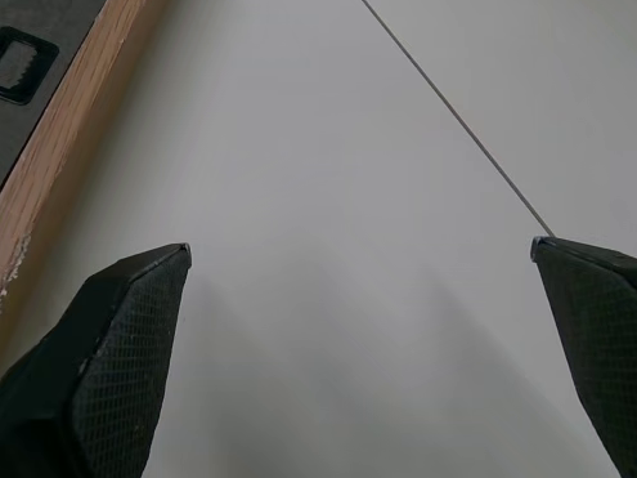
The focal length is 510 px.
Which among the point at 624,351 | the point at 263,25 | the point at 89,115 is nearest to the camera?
the point at 624,351

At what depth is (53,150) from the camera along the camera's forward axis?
0.112 meters

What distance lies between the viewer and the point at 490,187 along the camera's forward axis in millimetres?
201

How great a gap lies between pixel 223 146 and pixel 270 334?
0.211 ft

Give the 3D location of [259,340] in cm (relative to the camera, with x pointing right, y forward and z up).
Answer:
(-1.6, 13.7, -2.7)

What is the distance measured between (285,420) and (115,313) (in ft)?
0.240

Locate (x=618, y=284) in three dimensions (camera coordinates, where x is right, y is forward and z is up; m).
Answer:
(0.045, 0.076, -0.007)

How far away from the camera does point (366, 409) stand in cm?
14.1

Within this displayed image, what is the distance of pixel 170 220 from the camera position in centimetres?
14.8

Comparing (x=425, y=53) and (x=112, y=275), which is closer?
(x=112, y=275)

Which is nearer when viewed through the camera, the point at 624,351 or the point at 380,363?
the point at 624,351

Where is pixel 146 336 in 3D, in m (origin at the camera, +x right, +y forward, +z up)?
(-0.027, 0.078, -0.015)

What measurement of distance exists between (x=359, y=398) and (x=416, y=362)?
0.070 ft

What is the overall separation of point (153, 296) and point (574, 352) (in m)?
0.072

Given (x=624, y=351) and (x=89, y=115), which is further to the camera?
(x=89, y=115)

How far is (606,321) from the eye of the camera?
79 mm

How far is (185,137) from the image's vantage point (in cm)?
16.1

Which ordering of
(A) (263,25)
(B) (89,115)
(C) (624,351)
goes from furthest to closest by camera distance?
(A) (263,25), (B) (89,115), (C) (624,351)

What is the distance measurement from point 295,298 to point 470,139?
10.8cm

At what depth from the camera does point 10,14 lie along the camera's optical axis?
0.135 metres

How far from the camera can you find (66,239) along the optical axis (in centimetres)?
13.1

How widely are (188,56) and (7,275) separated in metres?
0.102

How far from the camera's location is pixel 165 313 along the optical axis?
0.089 meters
